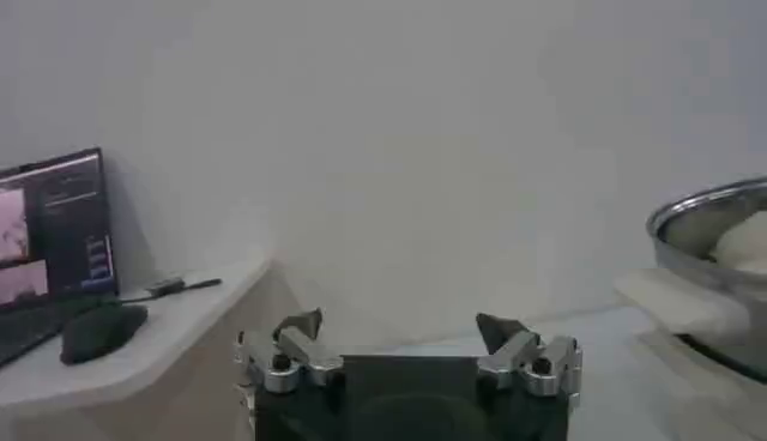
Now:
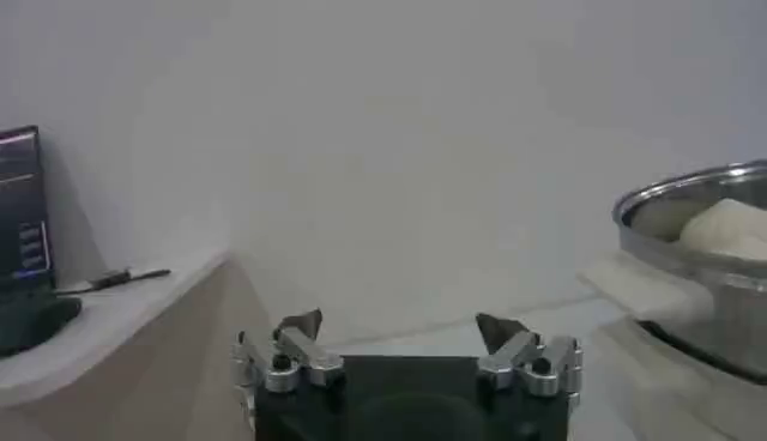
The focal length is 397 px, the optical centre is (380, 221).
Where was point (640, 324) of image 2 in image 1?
[677, 336]
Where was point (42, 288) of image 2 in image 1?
[108, 296]
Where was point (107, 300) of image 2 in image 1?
[166, 307]
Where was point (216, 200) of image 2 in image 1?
[260, 213]
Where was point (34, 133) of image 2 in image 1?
[97, 154]
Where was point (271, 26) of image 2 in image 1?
[312, 50]
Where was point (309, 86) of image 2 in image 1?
[347, 105]
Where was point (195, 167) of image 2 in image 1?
[242, 182]
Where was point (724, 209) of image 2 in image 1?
[759, 221]
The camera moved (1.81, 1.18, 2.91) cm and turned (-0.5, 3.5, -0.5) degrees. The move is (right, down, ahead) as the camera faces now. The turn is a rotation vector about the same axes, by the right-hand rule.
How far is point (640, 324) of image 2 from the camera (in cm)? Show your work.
Match in image 1: (677, 336)
Lens distortion: small
Without the rotation = (677, 336) rotated by (0.5, -3.5, 0.5) degrees = (639, 330)
Shift in y = 330 - 324 = 6 px, too small to triangulate
Estimated depth: about 30.6 cm
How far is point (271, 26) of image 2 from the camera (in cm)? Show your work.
Match in image 1: (312, 50)
Lens distortion: small
Without the rotation = (312, 50) rotated by (0.5, -3.5, 0.5) degrees = (288, 43)
Shift in x = 288 - 271 = 17 px
Pixels from centre = 288 - 380 = -92 px
Depth = (focal length * move right - pixels from centre * move ahead) / shift = (397 * 1.81 - (-92) * 2.91) / 17 = (718.57 - (-267.72)) / 17 = 986.29 / 17 = 58.0 cm
